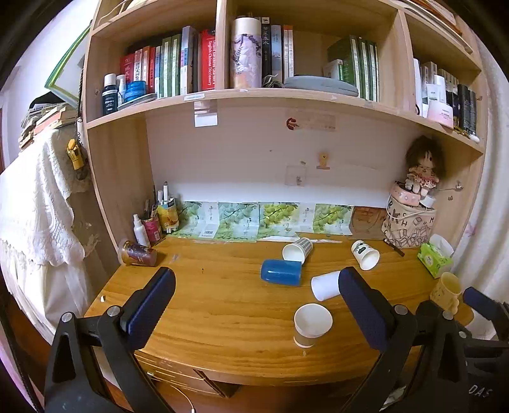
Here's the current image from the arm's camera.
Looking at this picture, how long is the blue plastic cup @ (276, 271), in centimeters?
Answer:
9.9 cm.
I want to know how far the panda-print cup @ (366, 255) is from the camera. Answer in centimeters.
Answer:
51.0 cm.
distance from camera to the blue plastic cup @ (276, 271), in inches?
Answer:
18.3 in.
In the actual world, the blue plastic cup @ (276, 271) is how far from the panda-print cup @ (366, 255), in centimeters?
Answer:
28.8 cm.
